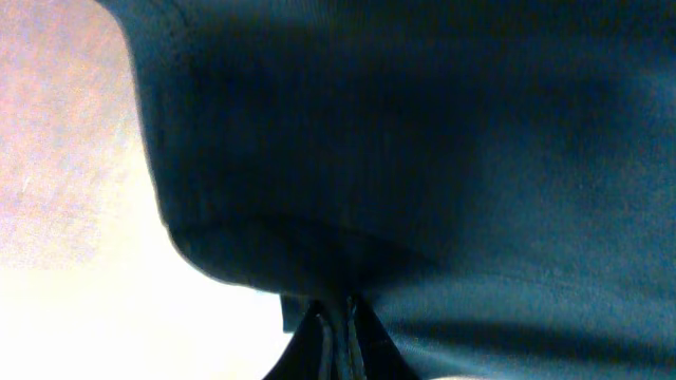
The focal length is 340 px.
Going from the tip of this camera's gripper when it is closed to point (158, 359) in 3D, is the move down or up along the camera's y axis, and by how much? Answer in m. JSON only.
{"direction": "down", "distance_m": 0.020}

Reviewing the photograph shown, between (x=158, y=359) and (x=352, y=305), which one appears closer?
(x=352, y=305)

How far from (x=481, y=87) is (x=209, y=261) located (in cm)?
7.9

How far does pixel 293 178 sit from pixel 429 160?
1.32 inches

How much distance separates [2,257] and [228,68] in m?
0.083

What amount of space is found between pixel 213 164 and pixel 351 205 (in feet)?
0.114

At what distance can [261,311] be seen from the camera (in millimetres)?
97

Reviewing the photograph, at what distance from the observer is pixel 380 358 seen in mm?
62

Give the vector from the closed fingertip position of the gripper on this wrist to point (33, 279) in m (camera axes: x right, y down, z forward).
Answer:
(-0.085, -0.009, 0.000)

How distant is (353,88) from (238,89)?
0.025 metres

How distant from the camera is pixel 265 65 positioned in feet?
0.243

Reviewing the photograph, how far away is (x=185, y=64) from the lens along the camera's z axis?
0.071 meters

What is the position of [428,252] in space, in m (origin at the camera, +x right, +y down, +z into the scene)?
(0.024, 0.017, 0.092)

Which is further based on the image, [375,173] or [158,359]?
[158,359]

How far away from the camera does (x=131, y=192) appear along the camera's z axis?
0.084 meters

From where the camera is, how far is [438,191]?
86 mm

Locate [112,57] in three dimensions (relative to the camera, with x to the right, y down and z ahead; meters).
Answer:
(-0.048, -0.028, 0.071)

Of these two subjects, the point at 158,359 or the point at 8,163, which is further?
the point at 158,359

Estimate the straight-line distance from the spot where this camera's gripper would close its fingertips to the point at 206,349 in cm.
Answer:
4.6

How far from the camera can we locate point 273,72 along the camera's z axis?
0.245 ft

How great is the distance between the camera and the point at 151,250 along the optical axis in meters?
0.091

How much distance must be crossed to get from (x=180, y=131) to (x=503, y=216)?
8.1cm

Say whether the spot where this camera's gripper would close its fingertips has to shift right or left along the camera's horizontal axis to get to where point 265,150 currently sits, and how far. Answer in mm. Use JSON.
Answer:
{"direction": "left", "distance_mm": 17}

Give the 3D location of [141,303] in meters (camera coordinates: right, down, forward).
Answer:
(-0.058, 0.033, 0.099)

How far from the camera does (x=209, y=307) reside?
0.099 meters
